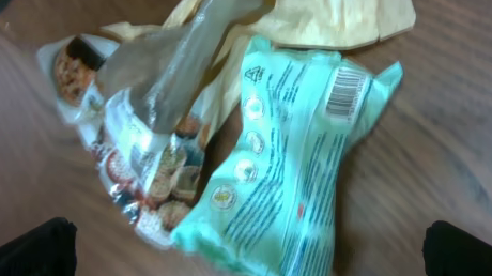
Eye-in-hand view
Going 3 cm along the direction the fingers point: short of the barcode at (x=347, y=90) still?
Yes
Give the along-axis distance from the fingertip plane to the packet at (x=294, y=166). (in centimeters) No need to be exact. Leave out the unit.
6
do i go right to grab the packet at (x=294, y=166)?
Yes
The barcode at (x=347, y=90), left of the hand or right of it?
right
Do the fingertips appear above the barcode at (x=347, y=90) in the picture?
No
